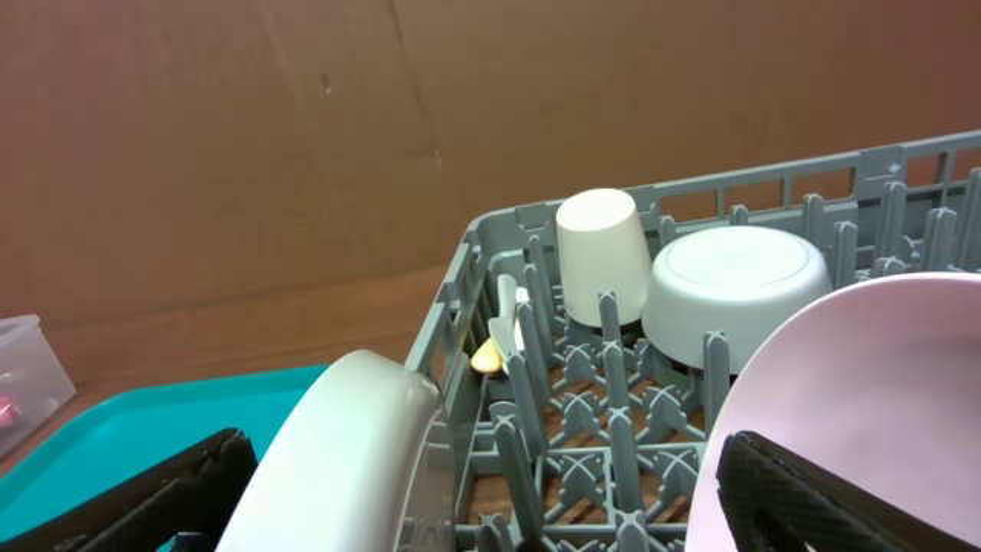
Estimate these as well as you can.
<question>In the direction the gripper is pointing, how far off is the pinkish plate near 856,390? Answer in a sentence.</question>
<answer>In the pointing direction, the distance still to close between the jaws and the pinkish plate is 4.5 cm.</answer>
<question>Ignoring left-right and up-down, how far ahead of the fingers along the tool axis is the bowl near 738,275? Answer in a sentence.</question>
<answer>Depth-wise, along the approach, the bowl near 738,275 lies in front of the fingers by 19.0 cm.</answer>
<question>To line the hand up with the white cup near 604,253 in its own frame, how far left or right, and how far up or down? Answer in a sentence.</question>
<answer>Move the gripper 7.9 cm to the right and 5.7 cm down.</answer>
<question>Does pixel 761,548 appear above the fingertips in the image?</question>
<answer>No.</answer>
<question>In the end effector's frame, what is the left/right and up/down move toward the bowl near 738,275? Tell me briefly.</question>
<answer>Go 14.5 cm to the right and 4.9 cm down.</answer>
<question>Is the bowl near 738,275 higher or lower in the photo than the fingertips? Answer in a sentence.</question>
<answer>The bowl near 738,275 is higher in the photo.</answer>
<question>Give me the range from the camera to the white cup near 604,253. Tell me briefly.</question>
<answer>The white cup near 604,253 sits 33.9 cm from the camera.</answer>
